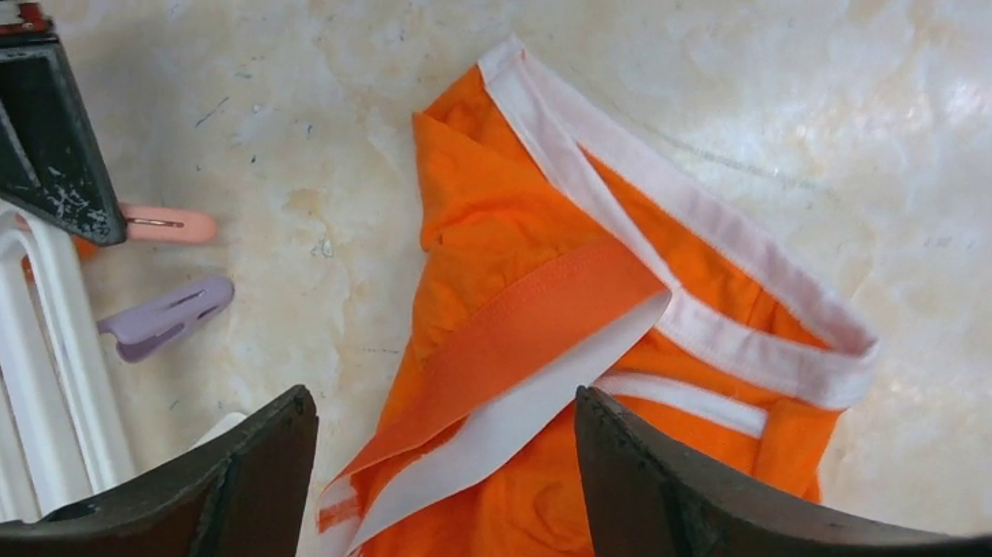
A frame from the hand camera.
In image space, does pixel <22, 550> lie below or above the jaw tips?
below
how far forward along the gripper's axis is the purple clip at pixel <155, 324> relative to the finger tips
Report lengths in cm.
approx. 8.8 centimetres
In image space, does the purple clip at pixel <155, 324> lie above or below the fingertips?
above
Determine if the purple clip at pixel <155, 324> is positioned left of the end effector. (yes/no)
yes
